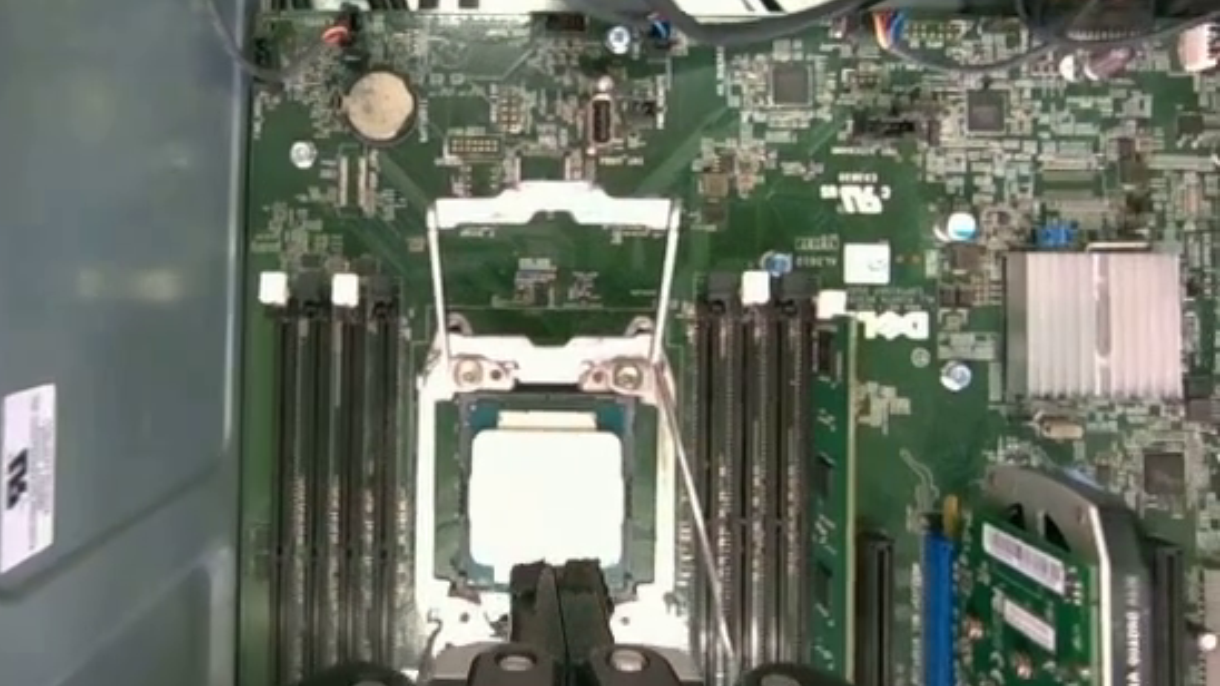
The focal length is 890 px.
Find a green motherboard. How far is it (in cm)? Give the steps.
Position in the image: (815, 259)
Edge pixels: (724, 682), (749, 55)
Size in the image = sqrt((749 - 724)^2 + (682 - 55)^2) = 627 px
True size ≈ 18.4 cm
Distance from the camera = focal length * true size / size in the image = 890 * 18.4 / 627 = 26.1 cm
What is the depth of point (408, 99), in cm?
26.0
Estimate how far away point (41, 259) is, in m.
0.15
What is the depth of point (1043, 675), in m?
0.20
